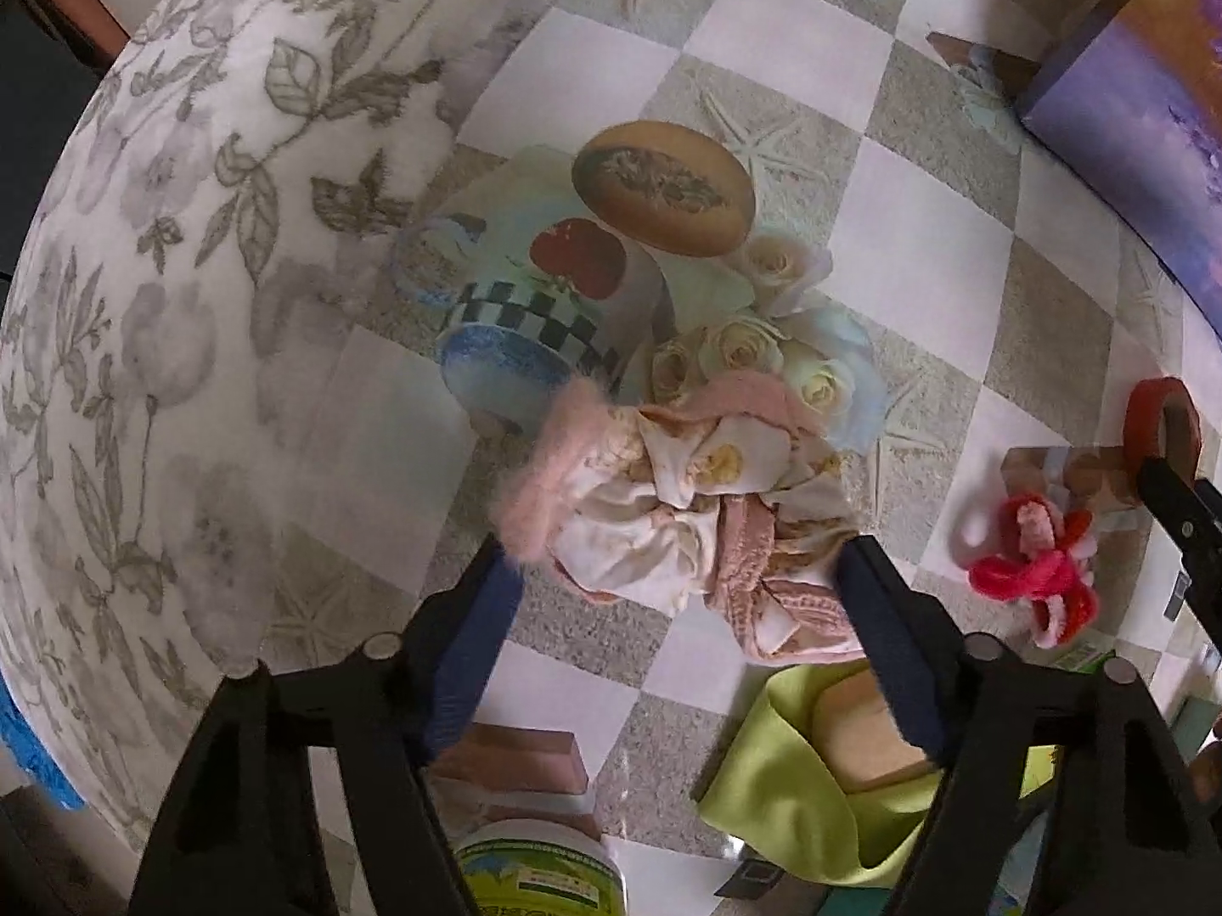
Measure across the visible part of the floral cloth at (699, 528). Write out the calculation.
True size ≈ 5.9 cm
Opposite edges: (666, 614), (760, 373)
Apparent size = √((760 − 666)² + (614 − 373)²) = 259 px
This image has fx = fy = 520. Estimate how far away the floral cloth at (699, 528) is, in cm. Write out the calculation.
Distance = focal length × true size / apparent size = 520 × 5.9 / 259 = 11.8 cm
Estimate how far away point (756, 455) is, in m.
0.109
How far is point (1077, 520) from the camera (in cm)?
13.0
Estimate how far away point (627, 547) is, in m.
0.107
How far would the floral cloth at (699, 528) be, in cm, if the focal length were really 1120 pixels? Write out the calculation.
Distance = focal length × true size / apparent size = 1120 × 5.9 / 259 = 25.5 cm
